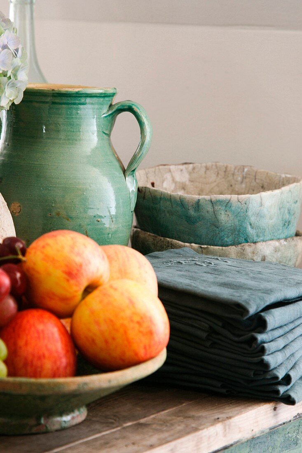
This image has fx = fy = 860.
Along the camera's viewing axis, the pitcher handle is 95.5 centimeters out.
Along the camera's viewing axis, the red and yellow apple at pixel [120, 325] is 64.9 centimeters out.
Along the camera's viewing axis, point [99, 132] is 92.9 centimeters out.
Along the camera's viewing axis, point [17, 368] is 64.0 centimeters out.
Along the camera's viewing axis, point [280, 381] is 76.1 centimeters out.
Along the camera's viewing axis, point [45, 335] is 64.5 centimeters out.
